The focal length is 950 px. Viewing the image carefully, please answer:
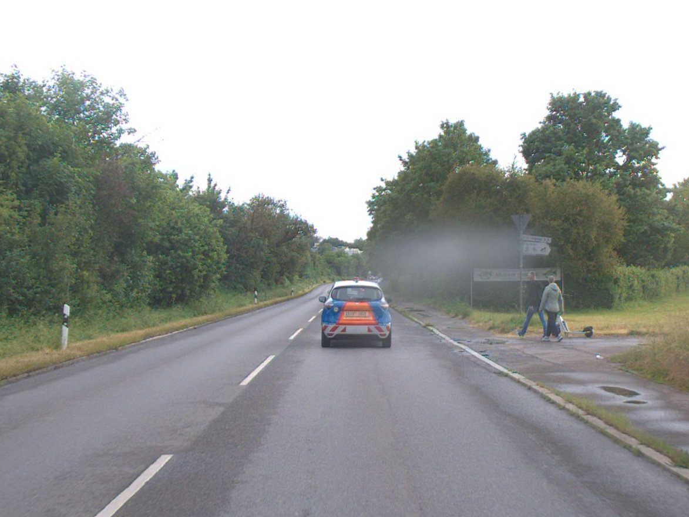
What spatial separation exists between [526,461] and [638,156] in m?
63.5

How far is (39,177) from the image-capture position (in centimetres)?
3325

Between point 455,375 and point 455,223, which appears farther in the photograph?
point 455,223

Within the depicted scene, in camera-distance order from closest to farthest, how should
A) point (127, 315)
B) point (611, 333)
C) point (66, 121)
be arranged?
point (611, 333), point (127, 315), point (66, 121)

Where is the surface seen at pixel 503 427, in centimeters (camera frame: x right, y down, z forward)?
(169, 172, 1003)

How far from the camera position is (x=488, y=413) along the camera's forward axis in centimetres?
1115

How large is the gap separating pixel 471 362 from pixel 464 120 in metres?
62.6

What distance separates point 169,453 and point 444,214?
153 feet

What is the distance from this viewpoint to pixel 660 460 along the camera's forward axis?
8.27 m

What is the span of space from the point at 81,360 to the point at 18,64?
77.1 feet

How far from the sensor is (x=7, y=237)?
29666 mm

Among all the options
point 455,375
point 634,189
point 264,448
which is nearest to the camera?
point 264,448

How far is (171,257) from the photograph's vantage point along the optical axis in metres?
47.0

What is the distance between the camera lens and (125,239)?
141 ft

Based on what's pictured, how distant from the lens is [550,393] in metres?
12.9

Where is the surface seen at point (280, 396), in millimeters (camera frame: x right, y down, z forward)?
(-843, 1751, 12567)

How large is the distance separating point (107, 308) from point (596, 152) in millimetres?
46743

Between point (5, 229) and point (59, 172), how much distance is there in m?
6.39

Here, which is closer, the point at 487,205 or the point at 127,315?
the point at 127,315

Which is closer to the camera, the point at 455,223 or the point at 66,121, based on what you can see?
the point at 66,121

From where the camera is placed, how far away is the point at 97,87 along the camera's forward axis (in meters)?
40.5

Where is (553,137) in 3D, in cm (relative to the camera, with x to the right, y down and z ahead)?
(1510, -837, 6837)

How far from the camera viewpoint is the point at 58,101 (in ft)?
135
